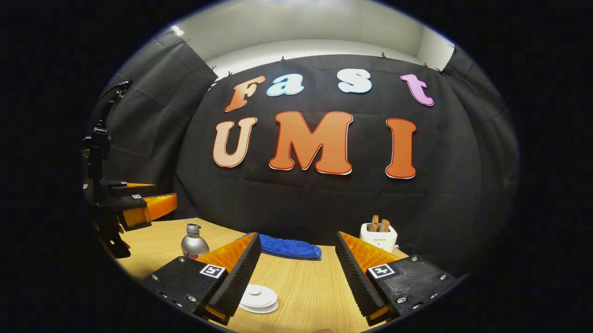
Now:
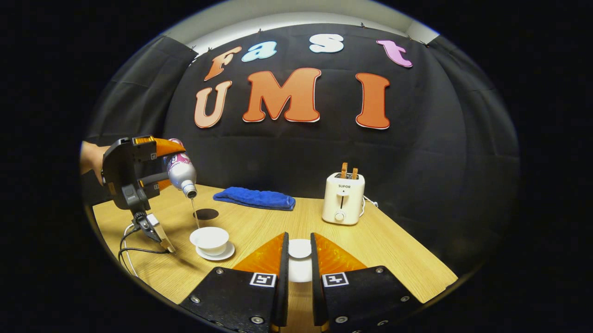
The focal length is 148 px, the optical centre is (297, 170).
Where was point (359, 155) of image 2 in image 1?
[387, 205]
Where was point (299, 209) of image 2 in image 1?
[327, 258]
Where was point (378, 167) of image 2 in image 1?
[403, 214]
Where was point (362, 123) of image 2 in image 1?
[391, 174]
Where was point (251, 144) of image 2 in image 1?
[277, 191]
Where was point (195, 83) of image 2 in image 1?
[215, 113]
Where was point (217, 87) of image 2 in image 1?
[241, 122]
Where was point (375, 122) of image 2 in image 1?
[403, 172]
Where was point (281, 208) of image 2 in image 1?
[310, 258]
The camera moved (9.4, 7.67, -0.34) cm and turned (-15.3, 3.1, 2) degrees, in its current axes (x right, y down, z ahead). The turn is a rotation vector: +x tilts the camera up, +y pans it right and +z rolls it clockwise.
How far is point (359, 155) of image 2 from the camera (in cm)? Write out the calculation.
In image 1: (387, 205)
Lens distortion: too large to triangulate
Depth by eye ~ 56.6 cm
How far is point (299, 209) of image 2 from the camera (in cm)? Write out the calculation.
In image 1: (327, 258)
Lens distortion: too large to triangulate
Depth by eye ~ 56.6 cm
